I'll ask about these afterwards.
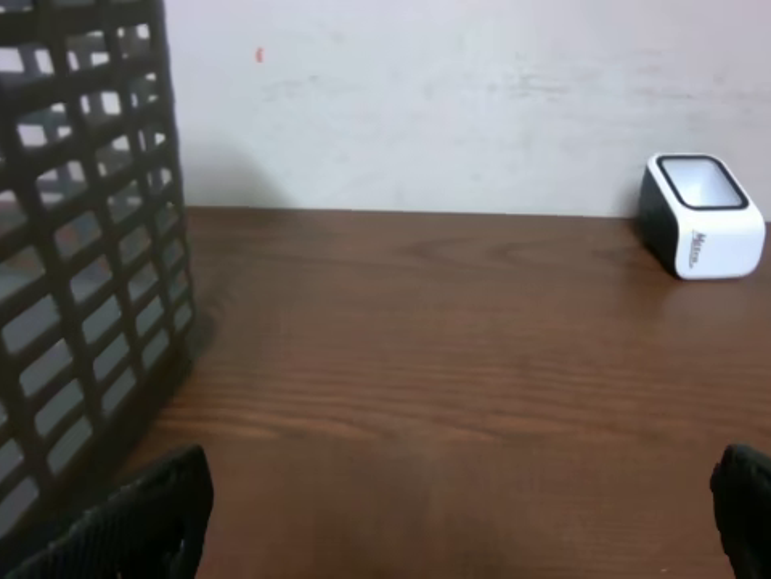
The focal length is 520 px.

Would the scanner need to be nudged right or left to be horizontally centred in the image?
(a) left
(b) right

a

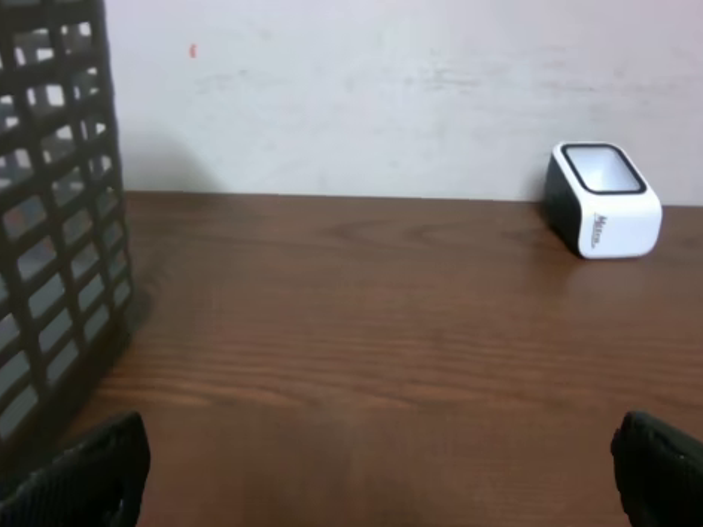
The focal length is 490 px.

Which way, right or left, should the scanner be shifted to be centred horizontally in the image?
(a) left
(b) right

a

